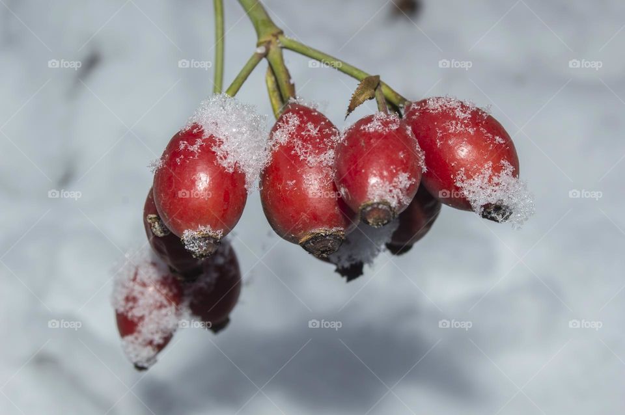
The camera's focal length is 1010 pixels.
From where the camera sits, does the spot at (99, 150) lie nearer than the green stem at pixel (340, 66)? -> No
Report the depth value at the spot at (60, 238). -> The camera is 17.6 centimeters from the spot at (60, 238).
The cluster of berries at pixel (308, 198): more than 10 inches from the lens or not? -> No
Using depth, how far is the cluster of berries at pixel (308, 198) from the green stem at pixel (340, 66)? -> They're about 2.2 centimeters apart.
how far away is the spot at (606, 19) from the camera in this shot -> Somewhere near 18.1 centimeters.
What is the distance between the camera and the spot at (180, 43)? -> Approximately 18.4 centimeters.
